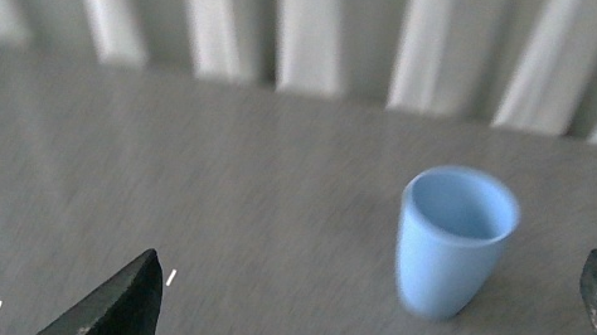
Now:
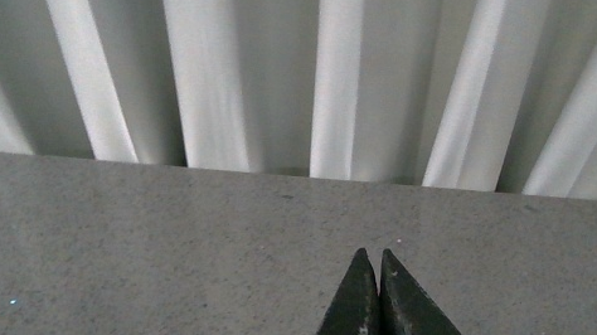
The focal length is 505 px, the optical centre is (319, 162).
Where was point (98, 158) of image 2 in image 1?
[202, 72]
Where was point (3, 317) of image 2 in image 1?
[129, 182]
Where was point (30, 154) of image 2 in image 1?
[144, 64]
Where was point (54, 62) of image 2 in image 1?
out of view
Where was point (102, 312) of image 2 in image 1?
[208, 188]
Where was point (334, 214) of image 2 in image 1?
[409, 137]
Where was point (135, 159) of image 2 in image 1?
[235, 75]
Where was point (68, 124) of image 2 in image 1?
[179, 39]
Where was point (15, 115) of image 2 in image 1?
[137, 26]
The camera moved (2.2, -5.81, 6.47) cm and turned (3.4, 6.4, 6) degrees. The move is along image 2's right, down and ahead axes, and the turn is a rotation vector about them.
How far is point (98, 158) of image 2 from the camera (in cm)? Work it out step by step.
Match in image 1: (202, 72)
Lens distortion: small
Without the rotation = (202, 72) rotated by (-3.4, -6.4, -6) degrees = (134, 116)
Parallax in y = 116 - 158 = -42 px
Pixels from centre = 116 - 162 = -46 px
Depth = (focal length * move down - pixels from centre * move ahead) / parallax = (505 * (-5.81) - (-46) * 6.47) / (-42) = (-2934.05 - (-297.62)) / (-42) = -2636.43 / (-42) = 62.8 cm
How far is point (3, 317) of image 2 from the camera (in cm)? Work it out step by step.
Match in image 1: (129, 182)
Lens distortion: small
Without the rotation = (129, 182) rotated by (-3.4, -6.4, -6) degrees = (65, 238)
Parallax in y = 238 - 317 = -79 px
Pixels from centre = 238 - 162 = 76 px
Depth = (focal length * move down - pixels from centre * move ahead) / parallax = (505 * (-5.81) - 76 * 6.47) / (-79) = (-2934.05 - 491.72) / (-79) = -3425.77 / (-79) = 43.4 cm
